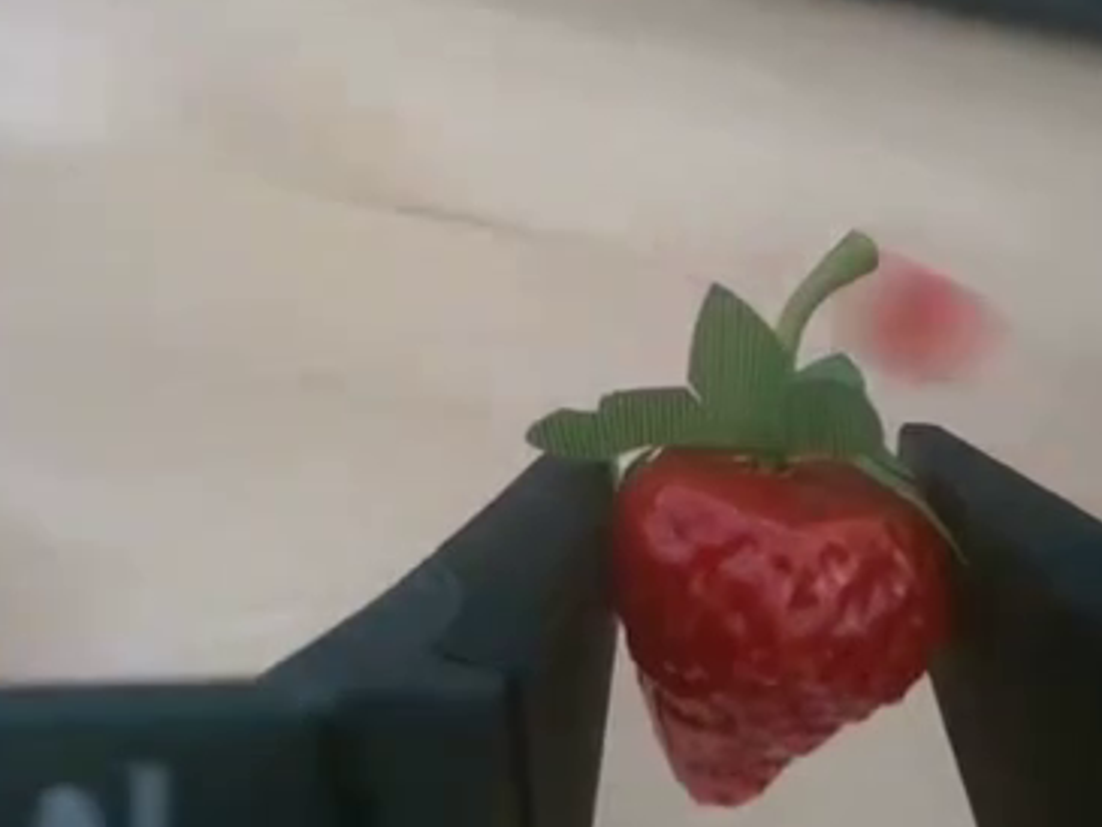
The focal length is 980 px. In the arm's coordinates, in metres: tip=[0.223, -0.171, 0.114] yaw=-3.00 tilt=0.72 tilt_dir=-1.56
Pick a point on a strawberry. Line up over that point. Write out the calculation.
Strawberry: at (774, 614)
Where the gripper would land: (783, 481)
Error right in the image ≈ -0.005 m
Error up in the image ≈ -0.015 m
Image right, in the arm's axes = (cos(yaw), sin(yaw)) = (cos(-3.00), sin(-3.00)) = (-0.990, -0.141)
Image up, in the arm's axes = (-sin(yaw), cos(yaw)) = (0.141, -0.990)
Move = error right * image right + error up * image up = -0.005 * (-0.990, -0.141) + (-0.015) * (0.141, -0.990) = (0.003, 0.016) m
Target = tip + move = (0.223, -0.171) + (0.003, 0.016) = (0.226, -0.155) m
Distance to move = sqrt(0.003^2 + 0.016^2) = 0.016 m
Already lined up (within 0.02 m)? 0.016 < 0.02, so yes
